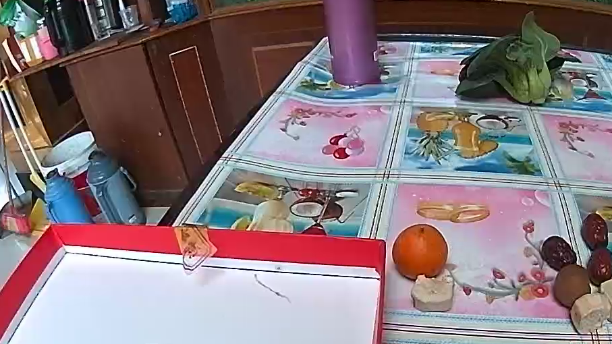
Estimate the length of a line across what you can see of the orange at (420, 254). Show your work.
True size ≈ 3.1 cm
Endpoints: (416, 225), (423, 275)
Apparent size = √((423 − 416)² + (275 − 225)²) = 50 px
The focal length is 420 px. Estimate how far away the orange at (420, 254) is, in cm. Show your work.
Distance from the camera = focal length × true size ÷ apparent size = 420 × 3.1 ÷ 50 = 26.0 cm
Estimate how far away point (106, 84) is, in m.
1.273
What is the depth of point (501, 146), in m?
0.368
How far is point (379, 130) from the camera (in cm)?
40.6
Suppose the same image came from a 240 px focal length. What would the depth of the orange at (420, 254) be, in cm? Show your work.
Distance from the camera = focal length × true size ÷ apparent size = 240 × 3.1 ÷ 50 = 14.9 cm
